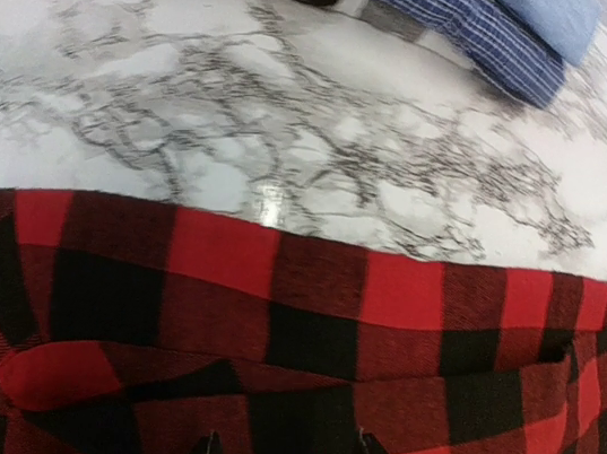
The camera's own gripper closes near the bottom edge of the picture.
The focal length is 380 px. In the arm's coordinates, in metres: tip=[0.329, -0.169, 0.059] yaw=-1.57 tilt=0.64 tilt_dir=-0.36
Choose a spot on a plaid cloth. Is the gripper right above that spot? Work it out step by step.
Plaid cloth: at (114, 329)
Spot straight below the gripper: (265, 424)
Gap right in the picture ≈ -0.049 m
Gap up in the picture ≈ 0.033 m
Picture right, in the arm's axes = (cos(yaw), sin(yaw)) = (cos(-1.57), sin(-1.57)) = (0.001, -1.000)
Picture up, in the arm's axes = (-sin(yaw), cos(yaw)) = (1.000, 0.001)
Move = gap right × picture right + gap up × picture up = -0.049 × (0.001, -1.000) + 0.033 × (1.000, 0.001) = (0.033, 0.049) m
Target = tip + move = (0.329, -0.169) + (0.033, 0.049) = (0.362, -0.120) m
Distance to move = √(0.033² + 0.049²) = 0.059 m
Lined up (within 0.02 m)? 0.059 ≥ 0.02, so no
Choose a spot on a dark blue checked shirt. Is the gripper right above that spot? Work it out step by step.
Dark blue checked shirt: at (451, 5)
Spot straight below the gripper: (265, 424)
Gap right in the picture ≈ 0.086 m
Gap up in the picture ≈ 0.179 m
Picture right, in the arm's axes = (cos(yaw), sin(yaw)) = (cos(-1.57), sin(-1.57)) = (0.001, -1.000)
Picture up, in the arm's axes = (-sin(yaw), cos(yaw)) = (1.000, 0.001)
Move = gap right × picture right + gap up × picture up = 0.086 × (0.001, -1.000) + 0.179 × (1.000, 0.001) = (0.179, -0.086) m
Target = tip + move = (0.329, -0.169) + (0.179, -0.086) = (0.508, -0.255) m
Distance to move = √(0.179² + (-0.086)²) = 0.199 m
Lined up (within 0.02 m)? 0.199 ≥ 0.02, so no
